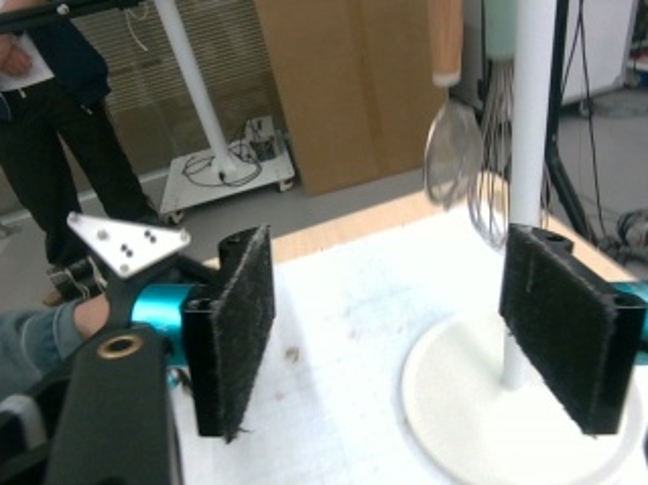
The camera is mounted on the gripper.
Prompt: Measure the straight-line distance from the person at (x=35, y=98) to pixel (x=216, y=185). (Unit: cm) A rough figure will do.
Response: 92

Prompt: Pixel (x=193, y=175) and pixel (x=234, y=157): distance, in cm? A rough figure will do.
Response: 23

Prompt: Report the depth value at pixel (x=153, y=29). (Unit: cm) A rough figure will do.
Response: 224

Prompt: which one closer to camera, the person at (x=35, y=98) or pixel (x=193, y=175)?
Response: person at (x=35, y=98)

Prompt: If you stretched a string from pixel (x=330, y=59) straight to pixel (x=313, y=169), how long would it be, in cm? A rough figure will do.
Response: 48

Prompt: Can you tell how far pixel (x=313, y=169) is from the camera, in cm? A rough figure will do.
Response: 202

